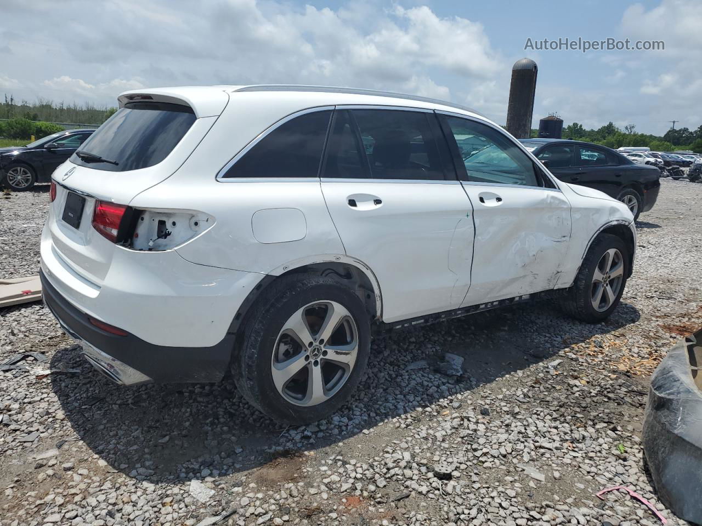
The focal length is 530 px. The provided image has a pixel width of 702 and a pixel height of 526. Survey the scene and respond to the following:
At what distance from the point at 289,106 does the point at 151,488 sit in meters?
2.09

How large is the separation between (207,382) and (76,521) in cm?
81

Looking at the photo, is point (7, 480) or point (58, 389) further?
point (58, 389)

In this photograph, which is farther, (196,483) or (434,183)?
(434,183)

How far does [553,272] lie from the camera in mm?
4320

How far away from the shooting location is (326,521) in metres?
2.42

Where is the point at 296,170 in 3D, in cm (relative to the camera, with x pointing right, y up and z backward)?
(-30, 51, -294)

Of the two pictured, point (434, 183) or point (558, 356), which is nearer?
point (434, 183)

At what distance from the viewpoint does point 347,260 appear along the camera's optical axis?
3020mm

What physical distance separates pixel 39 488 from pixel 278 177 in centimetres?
191

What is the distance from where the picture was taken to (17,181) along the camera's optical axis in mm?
12539

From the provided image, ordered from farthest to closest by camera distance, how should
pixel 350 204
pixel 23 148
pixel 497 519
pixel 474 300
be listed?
pixel 23 148
pixel 474 300
pixel 350 204
pixel 497 519

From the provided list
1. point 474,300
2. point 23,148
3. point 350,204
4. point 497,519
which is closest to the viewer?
point 497,519

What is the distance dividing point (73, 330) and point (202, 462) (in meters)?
0.96

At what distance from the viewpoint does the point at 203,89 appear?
3.02 meters

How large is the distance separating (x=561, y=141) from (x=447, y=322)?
5.99 m

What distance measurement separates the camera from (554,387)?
377 centimetres

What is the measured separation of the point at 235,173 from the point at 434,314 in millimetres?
1680

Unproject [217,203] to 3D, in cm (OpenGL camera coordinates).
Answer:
(-65, 29, -258)

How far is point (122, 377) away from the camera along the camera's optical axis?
2.66 meters

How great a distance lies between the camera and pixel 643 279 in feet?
22.1

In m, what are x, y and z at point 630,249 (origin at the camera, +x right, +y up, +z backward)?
(2.62, 0.13, -5.00)

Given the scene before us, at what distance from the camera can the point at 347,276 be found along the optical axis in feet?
10.4
